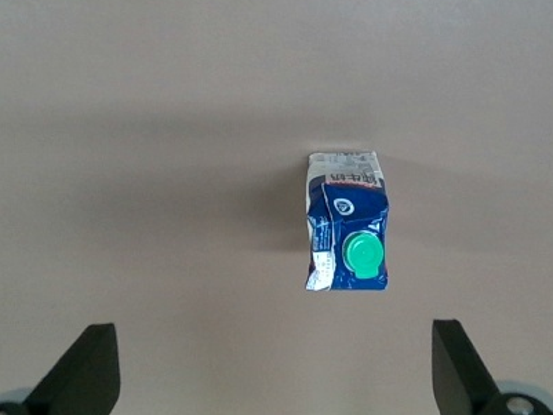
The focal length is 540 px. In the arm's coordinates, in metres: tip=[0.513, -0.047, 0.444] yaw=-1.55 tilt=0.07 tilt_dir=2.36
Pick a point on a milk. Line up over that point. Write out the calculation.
Milk: at (346, 239)
Where the gripper would land: (317, 123)
Error right in the image ≈ 0.028 m
Error up in the image ≈ -0.065 m
Image right, in the arm's axes = (cos(yaw), sin(yaw)) = (cos(-1.55), sin(-1.55)) = (0.021, -1.000)
Image up, in the arm's axes = (-sin(yaw), cos(yaw)) = (1.000, 0.021)
Move = error right × image right + error up × image up = 0.028 × (0.021, -1.000) + (-0.065) × (1.000, 0.021) = (-0.064, -0.029) m
New position = tip + move = (0.513, -0.047) + (-0.064, -0.029) = (0.449, -0.076) m
Distance to move = √((-0.064)² + (-0.029)²) = 0.070 m
Already lined up (within 0.02 m)? 0.070 ≥ 0.02, so no
